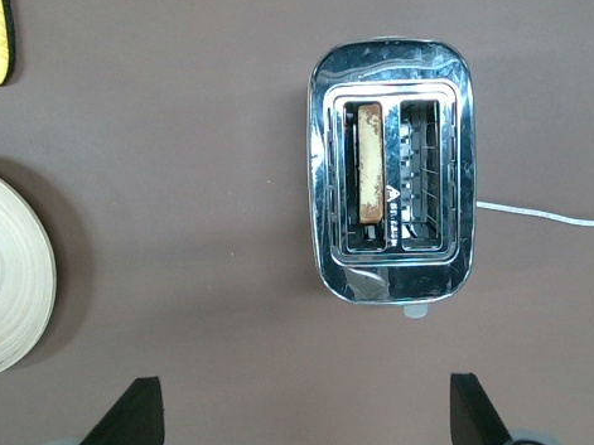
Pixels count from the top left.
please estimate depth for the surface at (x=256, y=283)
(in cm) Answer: Roughly 67 cm.
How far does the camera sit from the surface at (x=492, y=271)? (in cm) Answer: Roughly 63 cm.
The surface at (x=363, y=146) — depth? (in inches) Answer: Roughly 18 in.
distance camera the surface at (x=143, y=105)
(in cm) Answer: Roughly 65 cm.
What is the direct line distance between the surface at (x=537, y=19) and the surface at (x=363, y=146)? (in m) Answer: Roughly 0.32 m.
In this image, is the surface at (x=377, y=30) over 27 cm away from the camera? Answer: Yes.
